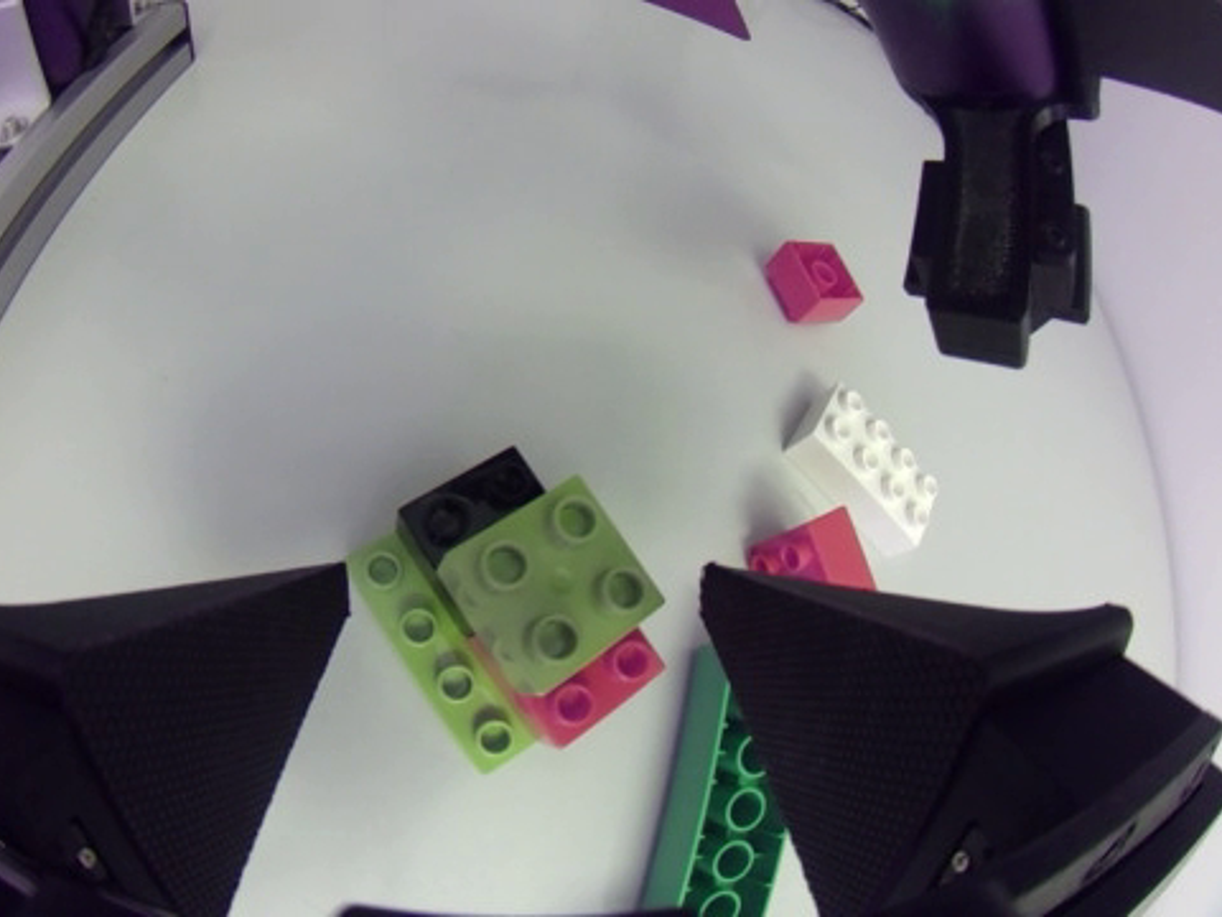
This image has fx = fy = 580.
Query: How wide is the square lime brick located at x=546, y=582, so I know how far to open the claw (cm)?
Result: 3.5 cm
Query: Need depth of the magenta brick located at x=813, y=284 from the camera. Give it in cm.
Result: 21.3 cm
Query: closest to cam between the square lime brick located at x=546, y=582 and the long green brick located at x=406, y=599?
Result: the square lime brick
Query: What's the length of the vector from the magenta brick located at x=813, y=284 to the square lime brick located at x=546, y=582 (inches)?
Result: 7.0 in
